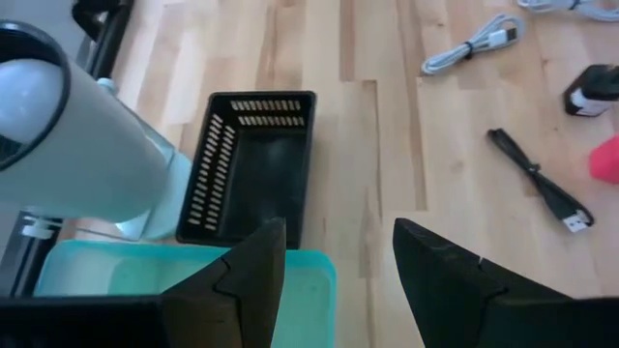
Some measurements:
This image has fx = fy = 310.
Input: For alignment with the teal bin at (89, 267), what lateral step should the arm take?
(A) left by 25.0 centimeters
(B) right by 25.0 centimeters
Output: (A)
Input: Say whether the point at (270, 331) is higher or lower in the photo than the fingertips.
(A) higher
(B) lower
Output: (B)
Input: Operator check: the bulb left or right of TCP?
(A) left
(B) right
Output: (A)
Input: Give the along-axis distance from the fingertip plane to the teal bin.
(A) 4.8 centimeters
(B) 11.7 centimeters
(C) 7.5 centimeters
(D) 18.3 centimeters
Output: (D)
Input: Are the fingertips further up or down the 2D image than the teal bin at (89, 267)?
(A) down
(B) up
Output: (B)
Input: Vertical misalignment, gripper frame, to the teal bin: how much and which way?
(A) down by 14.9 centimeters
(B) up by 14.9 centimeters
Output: (A)
